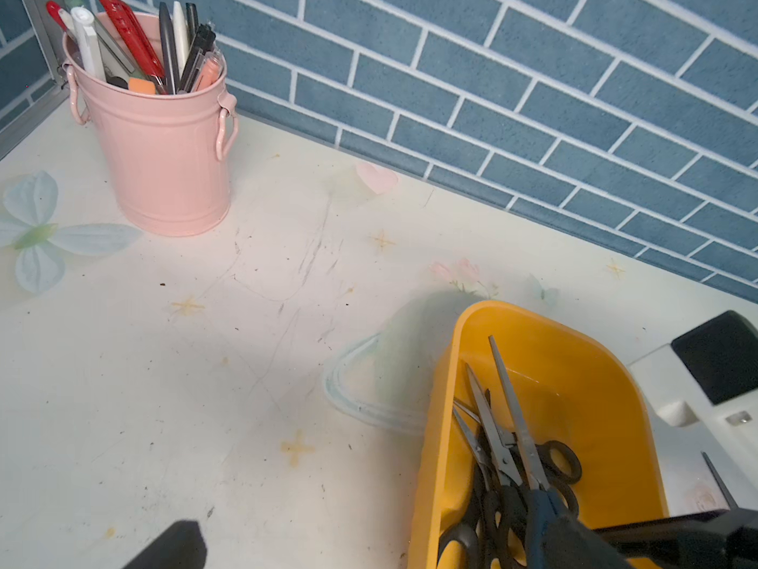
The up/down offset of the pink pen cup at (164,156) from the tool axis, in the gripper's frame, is 65mm up.
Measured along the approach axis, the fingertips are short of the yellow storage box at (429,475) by 98mm.
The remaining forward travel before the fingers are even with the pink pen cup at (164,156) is 220mm.
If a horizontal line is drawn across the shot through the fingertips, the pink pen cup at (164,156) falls above it.
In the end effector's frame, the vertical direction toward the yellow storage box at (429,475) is down.
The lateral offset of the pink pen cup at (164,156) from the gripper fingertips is 152mm left.
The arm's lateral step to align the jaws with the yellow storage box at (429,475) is 35mm right.
